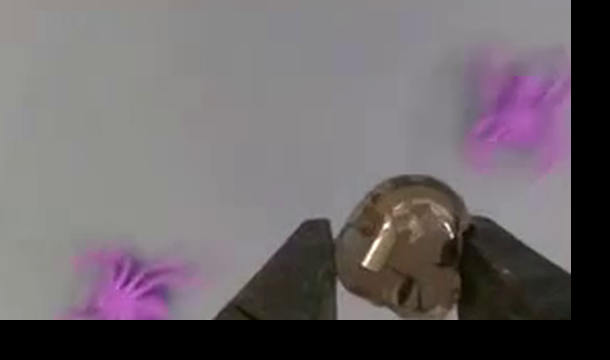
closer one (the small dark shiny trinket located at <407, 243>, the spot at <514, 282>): spot at <514, 282>
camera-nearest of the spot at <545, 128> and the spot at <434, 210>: spot at <434, 210>
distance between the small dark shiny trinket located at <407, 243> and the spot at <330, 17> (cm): 6.4
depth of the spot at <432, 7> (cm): 14.5
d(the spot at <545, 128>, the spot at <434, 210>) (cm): 6.6
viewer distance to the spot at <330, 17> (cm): 14.5
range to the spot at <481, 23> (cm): 14.6
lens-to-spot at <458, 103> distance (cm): 15.0
